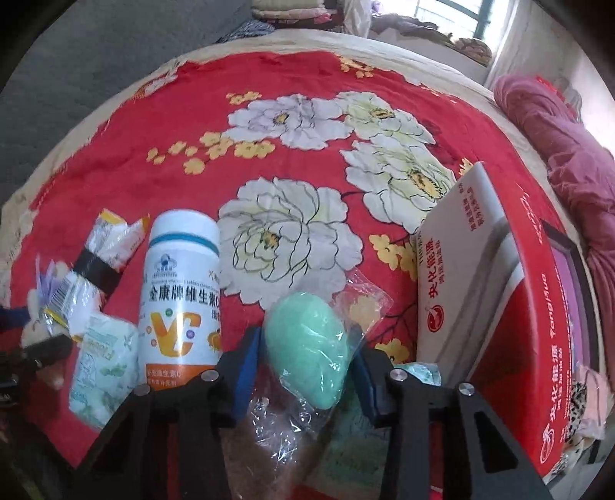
Query: After a quarter turn to the left, which edge would the vitamin bottle @ (180,289) be closer to, the top or bottom?
Result: Bottom
Query: Coming at the vitamin bottle @ (180,289) from the side opposite the green sponge: is that the left or right in the camera image?
Result: Left
